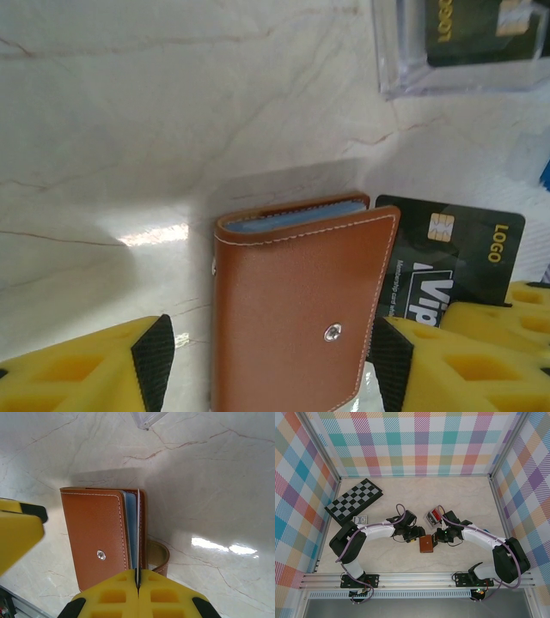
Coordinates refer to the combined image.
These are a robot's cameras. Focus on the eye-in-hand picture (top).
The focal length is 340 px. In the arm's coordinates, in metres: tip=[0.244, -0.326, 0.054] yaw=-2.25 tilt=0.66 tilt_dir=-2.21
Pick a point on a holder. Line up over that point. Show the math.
Holder: at (300, 300)
Going straight down, the gripper lands at: (233, 296)
Offset right in the picture ≈ 0.026 m
Offset up in the picture ≈ -0.011 m
Picture right, in the arm's axes = (cos(yaw), sin(yaw)) = (cos(-2.25), sin(-2.25)) = (-0.628, -0.778)
Picture up, in the arm's axes = (-sin(yaw), cos(yaw)) = (0.778, -0.628)
Move = offset right * picture right + offset up * picture up = 0.026 * (-0.628, -0.778) + (-0.011) * (0.778, -0.628) = (-0.025, -0.013) m
Goal = tip + move = (0.244, -0.326) + (-0.025, -0.013) = (0.219, -0.339) m
Length of the move = sqrt((-0.025)^2 + (-0.013)^2) = 0.028 m
Lined up before the move (within 0.02 m)? 0.028 >= 0.02, so no
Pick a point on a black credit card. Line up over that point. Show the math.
Black credit card: at (455, 258)
Going straight down, the gripper lands at: (233, 296)
Offset right in the picture ≈ 0.088 m
Offset up in the picture ≈ -0.005 m, ignoring height (the point only appears above the landing spot because of the viewpoint)
Picture right, in the arm's axes = (cos(yaw), sin(yaw)) = (cos(-2.25), sin(-2.25)) = (-0.628, -0.778)
Picture up, in the arm's axes = (-sin(yaw), cos(yaw)) = (0.778, -0.628)
Move = offset right * picture right + offset up * picture up = 0.088 * (-0.628, -0.778) + (-0.005) * (0.778, -0.628) = (-0.059, -0.065) m
Goal = tip + move = (0.244, -0.326) + (-0.059, -0.065) = (0.185, -0.391) m
Length of the move = sqrt((-0.059)^2 + (-0.065)^2) = 0.088 m
Lined up before the move (within 0.02 m)? 0.088 >= 0.02, so no
